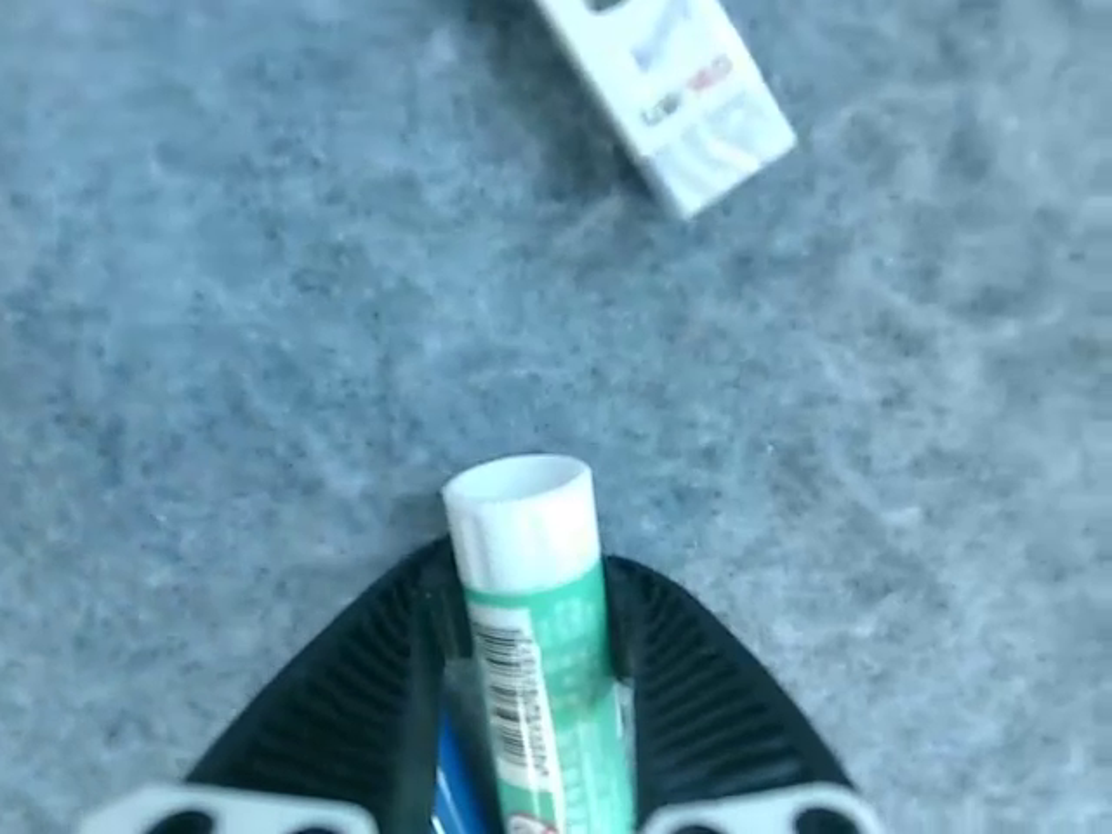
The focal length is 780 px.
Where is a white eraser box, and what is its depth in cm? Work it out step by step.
Pixel: (669, 79)
Edge pixels: (606, 113), (736, 31)
Size in the image = sqrt((736 - 606)**2 + (113 - 31)**2) = 154 px
Real size ~ 1.6 cm
Distance from the camera = focal length * real size / size in the image = 780 * 1.6 / 154 = 8.1 cm
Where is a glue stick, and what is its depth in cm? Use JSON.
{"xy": [530, 645], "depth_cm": 10.4}
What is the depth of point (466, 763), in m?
0.124
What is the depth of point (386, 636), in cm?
9.8
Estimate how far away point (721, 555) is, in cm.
11.7
